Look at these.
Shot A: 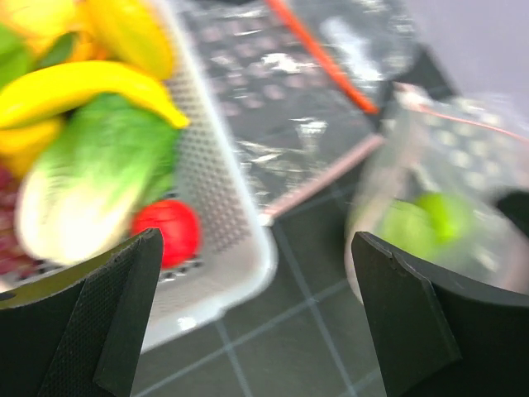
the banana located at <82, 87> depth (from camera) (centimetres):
27.5
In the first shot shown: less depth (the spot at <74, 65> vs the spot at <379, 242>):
spot at <379, 242>
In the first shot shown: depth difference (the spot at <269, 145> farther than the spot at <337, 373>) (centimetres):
7.0
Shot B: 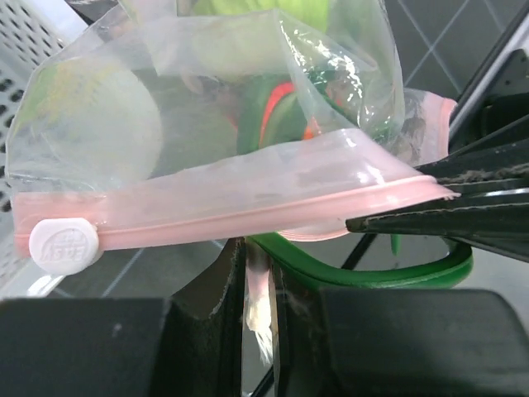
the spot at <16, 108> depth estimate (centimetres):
22.9
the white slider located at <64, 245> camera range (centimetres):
8.3
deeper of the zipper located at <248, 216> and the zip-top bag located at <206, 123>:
zip-top bag
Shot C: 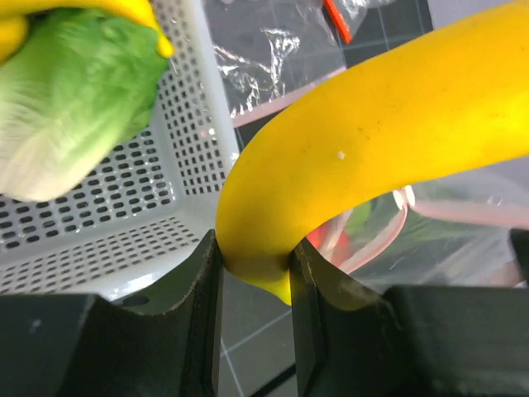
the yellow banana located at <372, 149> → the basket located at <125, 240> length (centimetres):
29.1
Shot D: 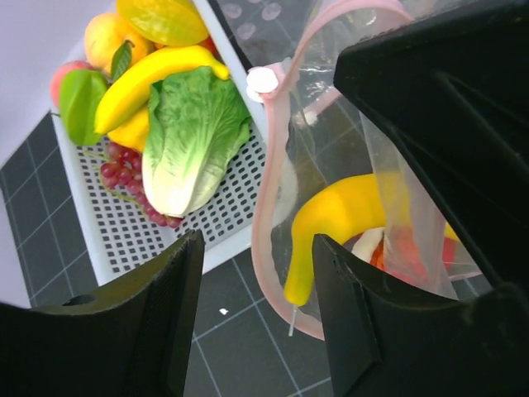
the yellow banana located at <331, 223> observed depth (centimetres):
17.5
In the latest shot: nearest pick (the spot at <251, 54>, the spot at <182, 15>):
spot at <182, 15>
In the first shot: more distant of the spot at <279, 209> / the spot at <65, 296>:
spot at <279, 209>
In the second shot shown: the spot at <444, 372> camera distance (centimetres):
3.0
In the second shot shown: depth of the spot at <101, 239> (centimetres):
8.8
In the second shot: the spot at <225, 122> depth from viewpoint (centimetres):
10.9
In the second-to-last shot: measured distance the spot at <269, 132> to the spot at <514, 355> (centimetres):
6.8
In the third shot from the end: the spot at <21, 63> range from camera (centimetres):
22.0
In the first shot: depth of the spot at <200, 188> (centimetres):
33.7
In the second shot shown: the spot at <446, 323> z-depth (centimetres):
3.3
